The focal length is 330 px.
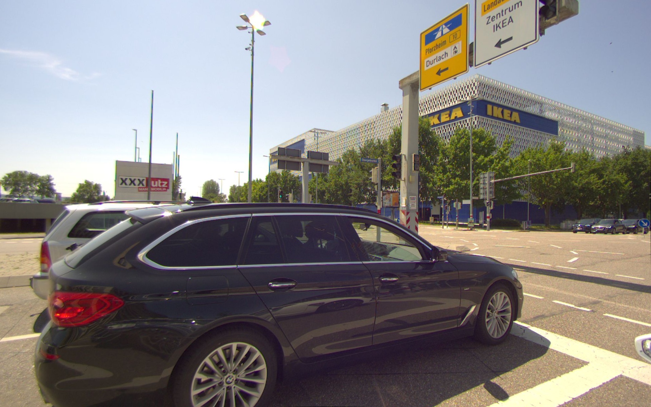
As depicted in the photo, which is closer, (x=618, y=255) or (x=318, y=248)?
(x=318, y=248)

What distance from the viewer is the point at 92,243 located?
2.11 m

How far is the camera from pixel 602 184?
55578mm

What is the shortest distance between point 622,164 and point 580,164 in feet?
89.0

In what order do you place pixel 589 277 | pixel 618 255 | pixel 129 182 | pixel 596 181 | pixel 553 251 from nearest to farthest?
pixel 589 277 → pixel 618 255 → pixel 553 251 → pixel 129 182 → pixel 596 181

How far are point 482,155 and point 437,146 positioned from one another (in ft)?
51.0

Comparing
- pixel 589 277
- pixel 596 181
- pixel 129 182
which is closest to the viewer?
pixel 589 277

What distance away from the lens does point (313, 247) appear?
3710 millimetres

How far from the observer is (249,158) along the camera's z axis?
23.3 m

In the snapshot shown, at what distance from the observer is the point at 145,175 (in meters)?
33.3

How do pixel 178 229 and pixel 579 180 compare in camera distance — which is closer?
pixel 178 229

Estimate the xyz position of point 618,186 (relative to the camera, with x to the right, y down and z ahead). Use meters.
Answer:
(48.79, -3.21, 56.02)

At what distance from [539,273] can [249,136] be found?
1973 centimetres

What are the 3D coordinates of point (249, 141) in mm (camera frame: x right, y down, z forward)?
(-5462, -4289, 23268)

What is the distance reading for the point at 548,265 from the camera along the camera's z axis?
880cm

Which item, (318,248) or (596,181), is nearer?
(318,248)

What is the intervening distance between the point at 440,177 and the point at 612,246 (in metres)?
39.9

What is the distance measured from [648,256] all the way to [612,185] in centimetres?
6156

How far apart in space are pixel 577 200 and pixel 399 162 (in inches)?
2519

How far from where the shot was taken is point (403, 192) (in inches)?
446

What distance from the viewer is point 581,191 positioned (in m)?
55.5

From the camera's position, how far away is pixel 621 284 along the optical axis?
261 inches

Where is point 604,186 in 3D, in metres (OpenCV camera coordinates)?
(45.80, -3.16, 55.24)
